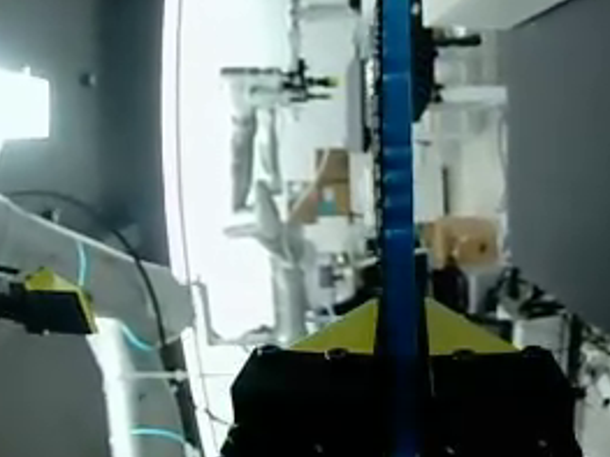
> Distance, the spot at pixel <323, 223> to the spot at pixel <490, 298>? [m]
2.51
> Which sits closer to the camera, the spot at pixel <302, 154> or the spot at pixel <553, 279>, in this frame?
spot at pixel <553, 279>
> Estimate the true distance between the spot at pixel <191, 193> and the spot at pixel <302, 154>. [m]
1.31
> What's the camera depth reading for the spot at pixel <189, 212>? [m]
5.11
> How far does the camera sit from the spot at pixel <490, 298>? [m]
2.27
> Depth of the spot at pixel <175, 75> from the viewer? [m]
4.80
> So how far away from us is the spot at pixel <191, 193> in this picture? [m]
5.07
